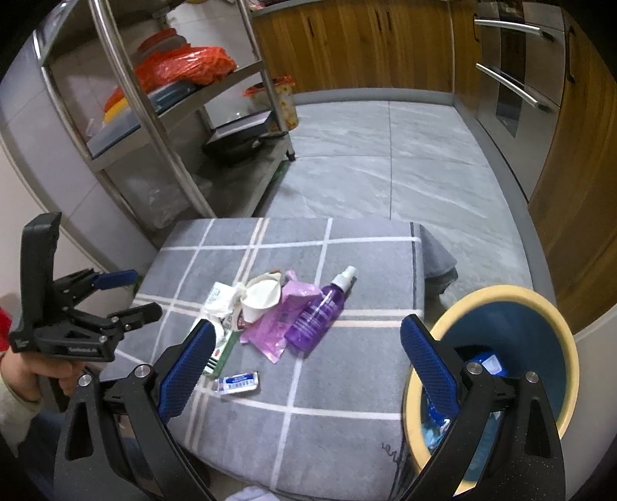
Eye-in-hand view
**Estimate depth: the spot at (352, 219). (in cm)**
38.2 centimetres

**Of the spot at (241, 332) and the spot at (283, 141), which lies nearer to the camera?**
the spot at (241, 332)

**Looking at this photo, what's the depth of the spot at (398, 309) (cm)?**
27.6 centimetres

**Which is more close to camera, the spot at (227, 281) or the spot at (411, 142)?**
the spot at (227, 281)

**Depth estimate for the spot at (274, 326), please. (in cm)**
26.9 centimetres

